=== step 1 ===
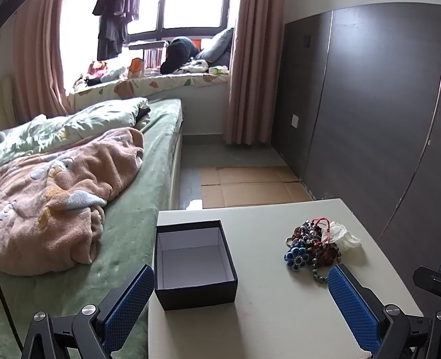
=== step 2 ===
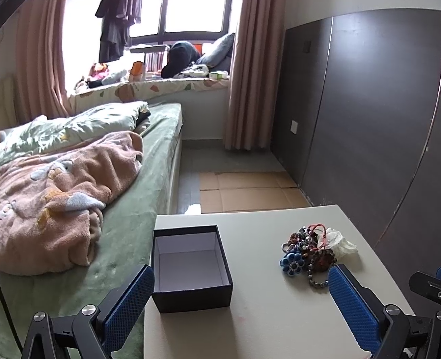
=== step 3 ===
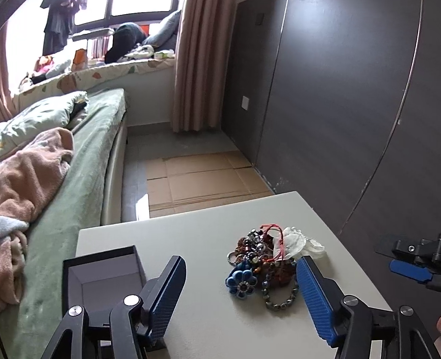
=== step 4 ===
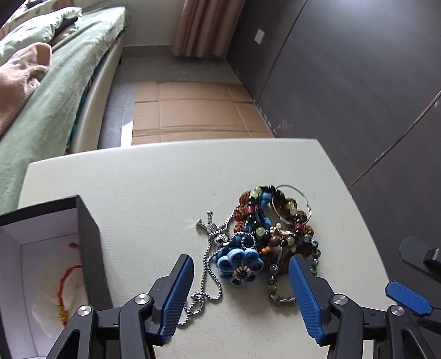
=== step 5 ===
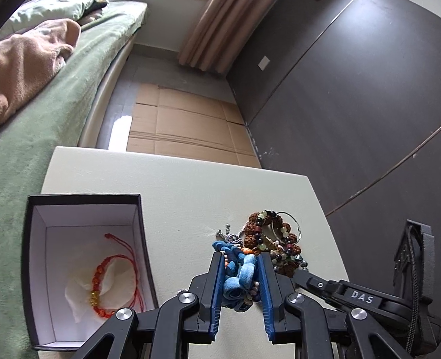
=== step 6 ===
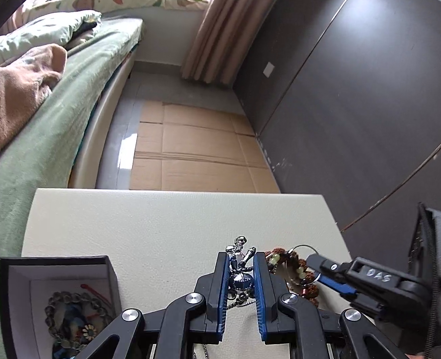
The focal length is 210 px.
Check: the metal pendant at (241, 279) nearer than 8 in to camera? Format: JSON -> {"value": true}
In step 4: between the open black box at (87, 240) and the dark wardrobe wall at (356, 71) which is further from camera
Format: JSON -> {"value": "dark wardrobe wall"}
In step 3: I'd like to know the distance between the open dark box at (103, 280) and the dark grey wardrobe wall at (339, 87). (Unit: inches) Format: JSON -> {"value_in": 34.2}
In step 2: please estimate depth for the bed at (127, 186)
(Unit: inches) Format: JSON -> {"value_in": 20.2}
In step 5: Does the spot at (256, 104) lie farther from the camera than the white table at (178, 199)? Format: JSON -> {"value": true}
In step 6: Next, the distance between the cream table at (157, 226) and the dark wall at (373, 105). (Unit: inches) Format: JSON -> {"value_in": 29.0}
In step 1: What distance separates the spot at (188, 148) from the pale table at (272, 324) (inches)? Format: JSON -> {"value_in": 66.4}
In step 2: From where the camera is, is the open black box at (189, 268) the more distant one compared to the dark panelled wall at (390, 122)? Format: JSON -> {"value": false}
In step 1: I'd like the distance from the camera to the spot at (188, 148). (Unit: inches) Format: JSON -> {"value_in": 71.2}
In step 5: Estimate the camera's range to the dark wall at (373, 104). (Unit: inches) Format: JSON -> {"value_in": 22.1}
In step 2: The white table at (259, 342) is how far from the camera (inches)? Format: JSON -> {"value_in": 8.1}
